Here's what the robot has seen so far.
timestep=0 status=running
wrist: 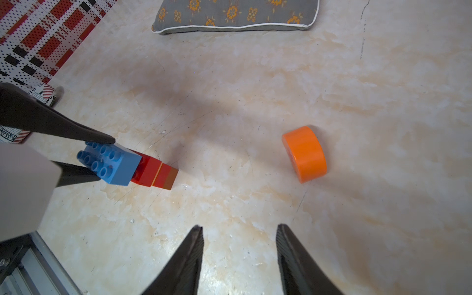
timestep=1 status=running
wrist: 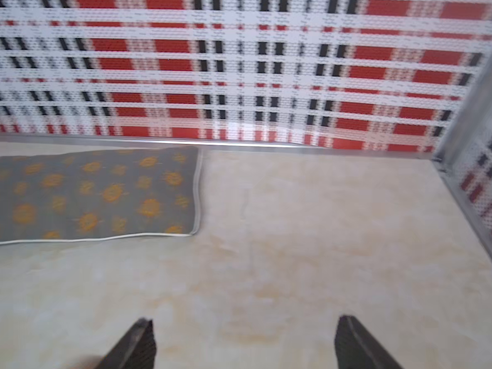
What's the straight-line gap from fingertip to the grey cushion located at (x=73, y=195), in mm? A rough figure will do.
403
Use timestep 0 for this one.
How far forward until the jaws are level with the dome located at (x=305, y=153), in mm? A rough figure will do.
106
